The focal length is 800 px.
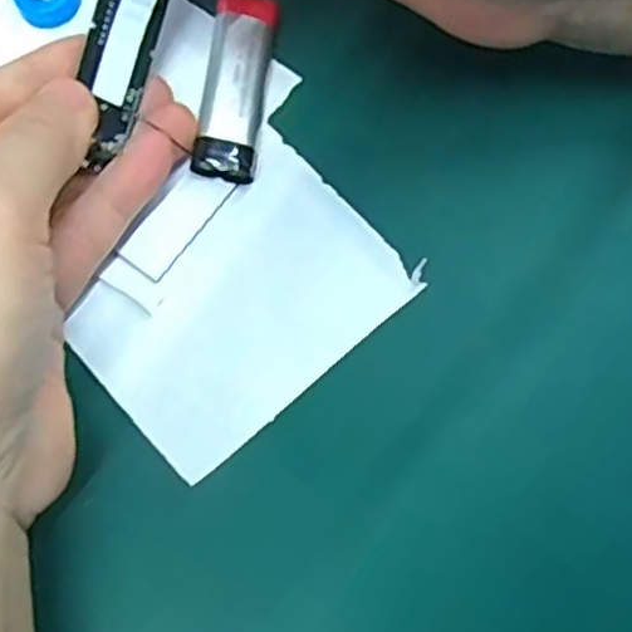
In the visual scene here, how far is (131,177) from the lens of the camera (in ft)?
0.649

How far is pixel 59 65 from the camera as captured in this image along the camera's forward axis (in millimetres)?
197

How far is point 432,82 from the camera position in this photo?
0.233 meters

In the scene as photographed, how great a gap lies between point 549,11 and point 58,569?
7.19 inches

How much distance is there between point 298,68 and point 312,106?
0.011 meters

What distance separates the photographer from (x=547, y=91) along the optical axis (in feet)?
0.762

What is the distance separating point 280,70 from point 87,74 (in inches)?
2.25

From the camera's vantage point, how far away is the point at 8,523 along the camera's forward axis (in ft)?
0.513

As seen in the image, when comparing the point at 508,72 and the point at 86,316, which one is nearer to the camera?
the point at 86,316

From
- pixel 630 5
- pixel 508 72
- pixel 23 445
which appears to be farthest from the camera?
pixel 508 72

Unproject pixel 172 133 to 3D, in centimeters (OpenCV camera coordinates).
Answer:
(-3.7, -4.7, 20.6)

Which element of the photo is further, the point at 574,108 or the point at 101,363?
the point at 574,108

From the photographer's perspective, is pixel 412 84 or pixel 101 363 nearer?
pixel 101 363

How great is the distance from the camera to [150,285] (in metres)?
0.212

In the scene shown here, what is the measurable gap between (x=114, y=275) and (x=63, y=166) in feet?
0.139

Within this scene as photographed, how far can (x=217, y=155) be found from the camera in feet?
0.697

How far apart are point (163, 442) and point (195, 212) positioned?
63 mm

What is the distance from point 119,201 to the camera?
19.9 cm

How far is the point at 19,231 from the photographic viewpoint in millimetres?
153

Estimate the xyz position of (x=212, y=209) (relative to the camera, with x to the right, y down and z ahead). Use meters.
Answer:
(-0.028, -0.029, 0.219)

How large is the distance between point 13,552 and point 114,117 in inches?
4.33

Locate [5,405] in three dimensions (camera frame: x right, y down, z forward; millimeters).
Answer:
(-58, 17, 147)

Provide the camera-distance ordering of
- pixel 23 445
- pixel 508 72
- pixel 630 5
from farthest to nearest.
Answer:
pixel 508 72
pixel 630 5
pixel 23 445
